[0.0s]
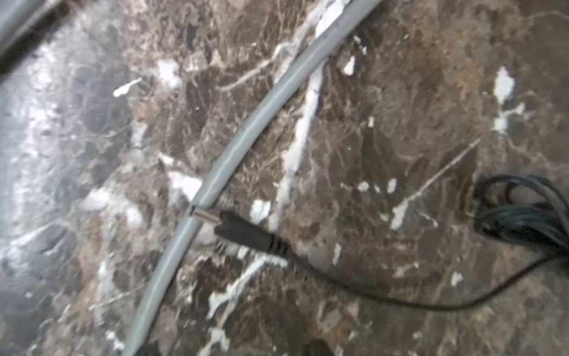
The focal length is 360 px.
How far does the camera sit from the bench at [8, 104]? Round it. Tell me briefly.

The depth of the bench at [8, 104] is 0.10 metres.

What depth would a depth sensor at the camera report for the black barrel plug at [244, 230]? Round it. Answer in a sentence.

The photo places the black barrel plug at [244, 230] at a depth of 0.12 metres.

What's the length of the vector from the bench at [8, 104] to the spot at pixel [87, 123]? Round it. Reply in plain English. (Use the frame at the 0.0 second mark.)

Straight-line distance, the bench at [8, 104] to the spot at pixel [87, 123]: 0.02 metres.

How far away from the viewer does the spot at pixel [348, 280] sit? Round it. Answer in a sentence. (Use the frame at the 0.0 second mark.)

The camera sees the spot at pixel [348, 280] at a depth of 0.14 metres.

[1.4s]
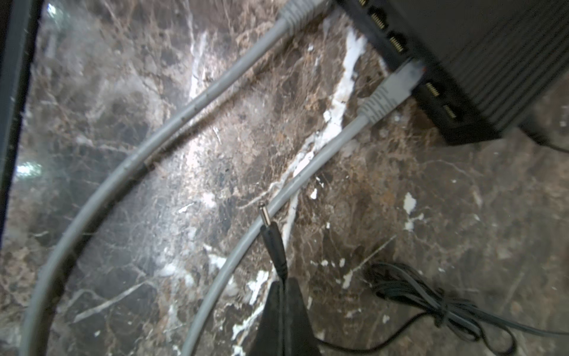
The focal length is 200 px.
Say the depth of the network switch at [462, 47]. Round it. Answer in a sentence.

As far as I can tell, the network switch at [462, 47] is 0.09 metres from the camera.

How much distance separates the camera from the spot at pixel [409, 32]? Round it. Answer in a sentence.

Measured from the camera, the spot at pixel [409, 32] is 0.09 metres away.

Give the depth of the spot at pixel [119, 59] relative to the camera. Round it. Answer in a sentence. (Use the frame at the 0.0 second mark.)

In camera coordinates, the spot at pixel [119, 59] has a depth of 0.10 metres.

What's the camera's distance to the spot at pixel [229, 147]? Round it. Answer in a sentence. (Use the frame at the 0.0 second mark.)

The range from the camera to the spot at pixel [229, 147] is 0.11 metres.

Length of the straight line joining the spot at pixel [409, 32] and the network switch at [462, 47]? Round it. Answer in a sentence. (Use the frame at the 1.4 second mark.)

Between the spot at pixel [409, 32] and the network switch at [462, 47], the distance is 0.02 metres.

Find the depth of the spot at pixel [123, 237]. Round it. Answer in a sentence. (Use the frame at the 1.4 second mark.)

The distance from the camera to the spot at pixel [123, 237] is 0.11 metres.

